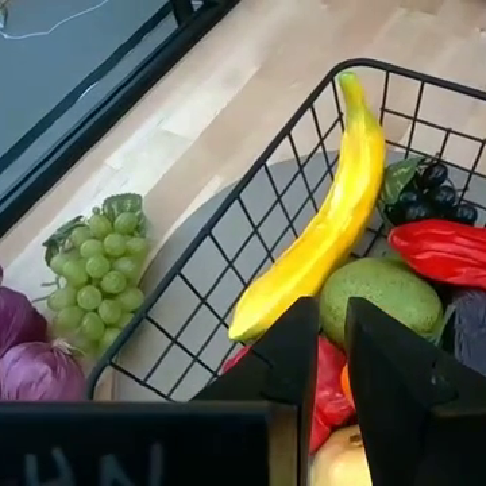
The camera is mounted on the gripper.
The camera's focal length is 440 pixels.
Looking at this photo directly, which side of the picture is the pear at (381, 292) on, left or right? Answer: right
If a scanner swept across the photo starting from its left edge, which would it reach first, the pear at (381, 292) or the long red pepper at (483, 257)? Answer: the pear
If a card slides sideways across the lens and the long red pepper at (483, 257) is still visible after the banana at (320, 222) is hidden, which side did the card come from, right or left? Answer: left
